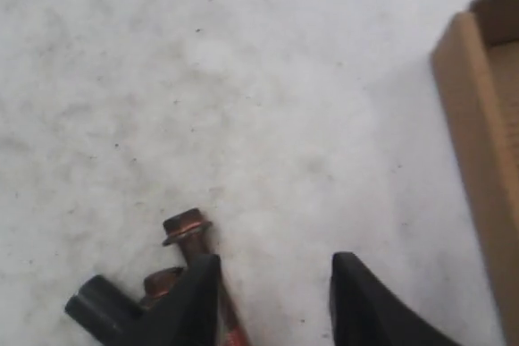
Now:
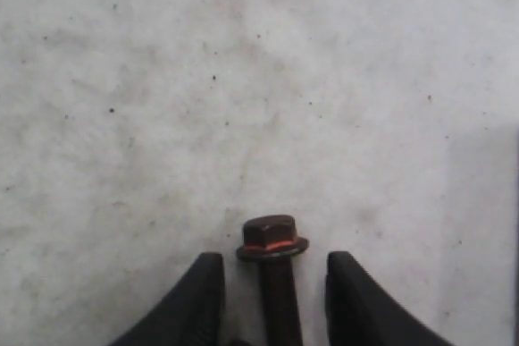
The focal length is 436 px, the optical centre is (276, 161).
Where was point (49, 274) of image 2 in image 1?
[106, 264]
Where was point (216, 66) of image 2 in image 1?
[175, 94]
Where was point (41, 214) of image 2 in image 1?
[91, 227]
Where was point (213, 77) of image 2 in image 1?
[175, 102]
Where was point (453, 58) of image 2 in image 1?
[351, 25]
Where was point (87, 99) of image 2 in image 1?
[98, 145]
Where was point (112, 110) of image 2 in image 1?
[115, 147]
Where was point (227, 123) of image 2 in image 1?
[193, 130]
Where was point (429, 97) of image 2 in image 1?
[339, 62]
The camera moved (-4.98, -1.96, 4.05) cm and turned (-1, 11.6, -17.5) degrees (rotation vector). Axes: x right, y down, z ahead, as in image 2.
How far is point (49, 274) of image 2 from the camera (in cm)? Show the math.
Match in image 1: (106, 264)
Lens distortion: small
Without the rotation = (106, 264) rotated by (1, -11.6, 17.5) degrees = (-30, 191)
Disparity in y = 191 - 274 = -83 px
Pixels from centre = 191 - 161 = 30 px
Depth = (focal length * move down - pixels from centre * move ahead) / disparity = (436 * (-1.96) - 30 * 4.05) / (-83) = (-854.56 - 121.5) / (-83) = -976.06 / (-83) = 11.8 cm
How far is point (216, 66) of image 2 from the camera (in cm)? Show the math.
Match in image 1: (175, 94)
Lens distortion: small
Without the rotation = (175, 94) rotated by (1, -11.6, 17.5) degrees = (106, 38)
Disparity in x = 106 - 216 = -110 px
Pixels from centre = 106 - 276 = -170 px
Depth = (focal length * move right - pixels from centre * move ahead) / disparity = (436 * (-4.98) - (-170) * 4.05) / (-110) = (-2171.28 - (-688.5)) / (-110) = -1482.78 / (-110) = 13.5 cm
